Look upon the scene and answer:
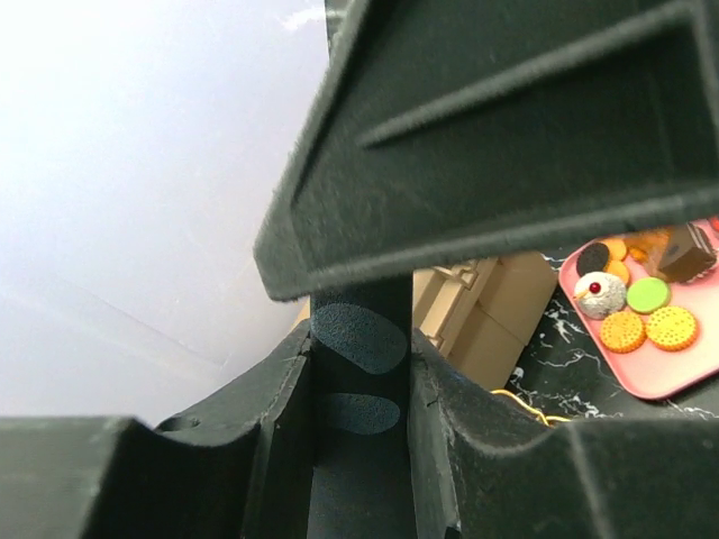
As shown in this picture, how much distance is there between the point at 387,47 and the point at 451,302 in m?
0.431

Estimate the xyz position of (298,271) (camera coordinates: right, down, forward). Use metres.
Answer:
(-0.012, 0.000, 0.095)

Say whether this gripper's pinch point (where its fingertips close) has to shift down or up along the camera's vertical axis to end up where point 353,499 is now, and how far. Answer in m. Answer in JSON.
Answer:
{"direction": "down", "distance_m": 0.036}

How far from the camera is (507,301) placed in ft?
1.871

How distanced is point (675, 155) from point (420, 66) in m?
0.039

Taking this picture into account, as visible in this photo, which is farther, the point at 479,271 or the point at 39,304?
the point at 39,304

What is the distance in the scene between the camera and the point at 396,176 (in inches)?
3.27

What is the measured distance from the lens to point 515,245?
7.6 centimetres

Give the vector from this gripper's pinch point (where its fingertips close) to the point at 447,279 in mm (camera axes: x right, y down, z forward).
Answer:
(91, -9, 356)

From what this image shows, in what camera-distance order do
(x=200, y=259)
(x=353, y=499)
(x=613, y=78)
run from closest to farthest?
(x=613, y=78), (x=353, y=499), (x=200, y=259)

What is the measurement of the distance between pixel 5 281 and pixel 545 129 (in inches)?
25.49

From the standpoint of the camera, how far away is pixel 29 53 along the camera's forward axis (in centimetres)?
53.0

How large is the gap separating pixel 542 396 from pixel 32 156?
646mm

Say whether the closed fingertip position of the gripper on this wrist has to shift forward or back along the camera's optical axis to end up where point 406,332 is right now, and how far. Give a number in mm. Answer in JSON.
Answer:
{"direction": "back", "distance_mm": 38}

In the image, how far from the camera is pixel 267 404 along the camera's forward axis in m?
0.085

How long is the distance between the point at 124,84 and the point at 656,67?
0.627 m

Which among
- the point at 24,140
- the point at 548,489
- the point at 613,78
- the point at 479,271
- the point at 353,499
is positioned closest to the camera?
the point at 548,489

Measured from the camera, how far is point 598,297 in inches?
21.36

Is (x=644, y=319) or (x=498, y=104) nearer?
(x=498, y=104)

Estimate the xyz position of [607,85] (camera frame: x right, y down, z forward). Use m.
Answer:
(0.034, -0.025, 0.066)

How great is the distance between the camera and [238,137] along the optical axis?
24.90 inches

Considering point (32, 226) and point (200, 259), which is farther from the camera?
point (200, 259)

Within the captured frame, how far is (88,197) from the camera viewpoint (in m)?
0.576

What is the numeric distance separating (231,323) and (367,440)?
590 mm

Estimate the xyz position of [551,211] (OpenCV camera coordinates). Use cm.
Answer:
(2.9, -0.9, 7.3)

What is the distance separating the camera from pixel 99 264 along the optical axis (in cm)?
59.3

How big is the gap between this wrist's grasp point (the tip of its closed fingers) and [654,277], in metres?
0.505
